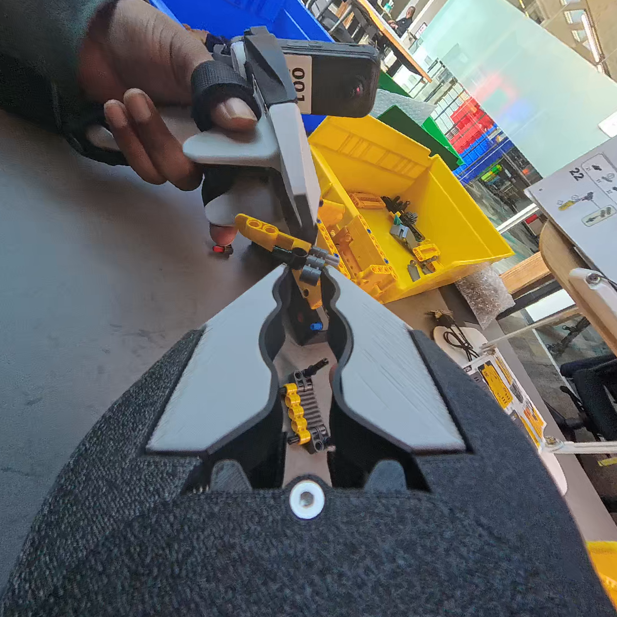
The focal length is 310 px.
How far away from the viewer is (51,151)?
0.205 meters

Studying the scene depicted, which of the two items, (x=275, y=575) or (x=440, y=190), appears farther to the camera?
(x=440, y=190)

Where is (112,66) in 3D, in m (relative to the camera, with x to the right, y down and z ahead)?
(-0.112, -0.139, 0.172)

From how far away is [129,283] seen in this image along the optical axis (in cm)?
19.4

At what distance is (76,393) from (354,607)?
0.525ft

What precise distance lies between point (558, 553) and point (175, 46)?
23.8 cm

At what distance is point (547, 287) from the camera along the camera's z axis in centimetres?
176.1

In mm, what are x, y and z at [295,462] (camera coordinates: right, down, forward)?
(-8, 97, 201)

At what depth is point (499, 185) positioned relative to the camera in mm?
4744

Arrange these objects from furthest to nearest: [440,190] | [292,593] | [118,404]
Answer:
[440,190], [118,404], [292,593]

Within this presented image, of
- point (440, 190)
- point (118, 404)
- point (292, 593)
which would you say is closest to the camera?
point (292, 593)

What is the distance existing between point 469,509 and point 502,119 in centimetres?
541.6

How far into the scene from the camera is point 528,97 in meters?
3.832

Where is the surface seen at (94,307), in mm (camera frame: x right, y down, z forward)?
(-119, -1, 175)

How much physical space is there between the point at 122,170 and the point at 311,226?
18.3 centimetres

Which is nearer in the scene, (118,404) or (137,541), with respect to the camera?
(137,541)

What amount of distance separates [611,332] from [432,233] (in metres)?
0.301

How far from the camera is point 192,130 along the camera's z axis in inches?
7.15

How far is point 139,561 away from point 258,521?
17 mm

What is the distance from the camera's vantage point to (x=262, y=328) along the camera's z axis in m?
0.095

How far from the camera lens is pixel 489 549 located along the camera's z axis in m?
0.047

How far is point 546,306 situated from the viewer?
3.328 meters
